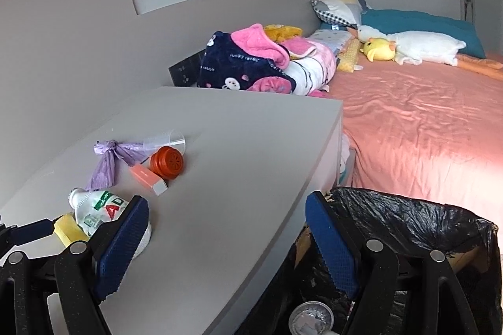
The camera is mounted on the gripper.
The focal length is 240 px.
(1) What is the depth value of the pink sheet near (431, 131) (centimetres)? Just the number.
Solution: 63
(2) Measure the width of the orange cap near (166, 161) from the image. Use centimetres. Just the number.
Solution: 4
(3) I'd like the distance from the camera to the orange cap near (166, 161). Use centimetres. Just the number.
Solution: 30
